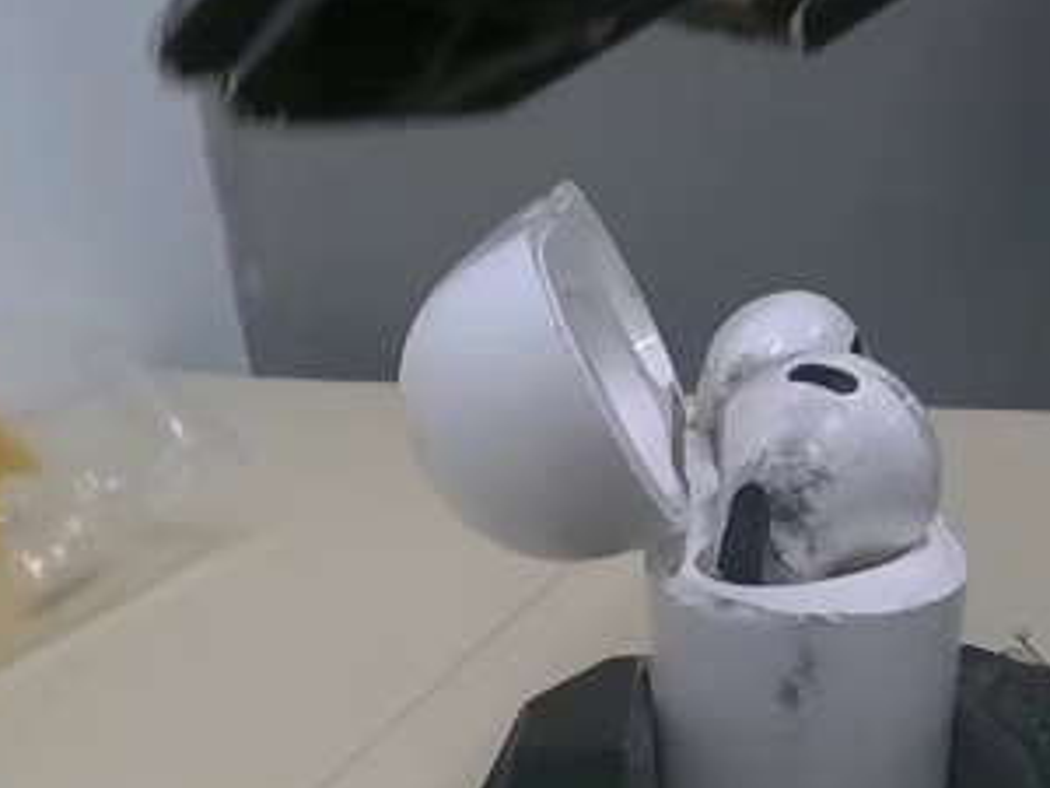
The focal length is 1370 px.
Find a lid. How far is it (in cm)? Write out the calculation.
Pixel: (533, 369)
Endpoints: (471, 257), (619, 552)
Apparent size = sqrt((619 - 471)^2 + (552 - 257)^2) = 330 px
Physical size ≈ 2.1 cm
Distance = focal length * physical size / apparent size = 1370 * 2.1 / 330 = 8.7 cm
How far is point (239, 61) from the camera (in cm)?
12.4
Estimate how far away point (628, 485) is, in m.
0.084
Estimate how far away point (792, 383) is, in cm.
8.5
